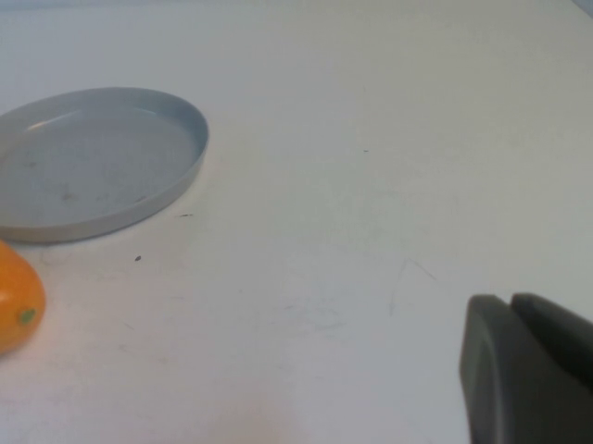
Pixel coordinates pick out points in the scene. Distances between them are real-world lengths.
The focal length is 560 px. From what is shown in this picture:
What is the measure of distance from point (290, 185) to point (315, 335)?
143 mm

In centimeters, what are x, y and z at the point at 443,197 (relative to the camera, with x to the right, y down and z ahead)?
(10.4, -2.6, 39.3)

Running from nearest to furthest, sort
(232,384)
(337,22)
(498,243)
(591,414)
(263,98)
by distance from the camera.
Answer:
(591,414), (232,384), (498,243), (263,98), (337,22)

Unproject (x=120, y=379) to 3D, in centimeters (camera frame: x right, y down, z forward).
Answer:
(-8.6, 7.2, 28.0)

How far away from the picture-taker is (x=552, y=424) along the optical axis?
0.229 ft

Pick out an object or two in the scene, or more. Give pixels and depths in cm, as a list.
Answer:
- loose fruit [18,310]: 27.8 cm
- grey-blue plate [102,162]: 43.0 cm

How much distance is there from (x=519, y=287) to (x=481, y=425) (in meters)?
0.235

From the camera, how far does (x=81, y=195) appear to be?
39.8 centimetres

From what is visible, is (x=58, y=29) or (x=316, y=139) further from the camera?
(x=58, y=29)

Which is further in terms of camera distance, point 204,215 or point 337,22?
point 337,22

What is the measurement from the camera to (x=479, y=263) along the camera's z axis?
1.116ft

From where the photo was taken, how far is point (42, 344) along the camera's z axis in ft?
0.978

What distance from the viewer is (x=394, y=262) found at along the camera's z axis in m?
0.343

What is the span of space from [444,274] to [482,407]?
0.764 ft

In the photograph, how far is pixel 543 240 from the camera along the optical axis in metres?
0.355

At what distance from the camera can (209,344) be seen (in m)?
0.295

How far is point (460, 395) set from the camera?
0.269 metres
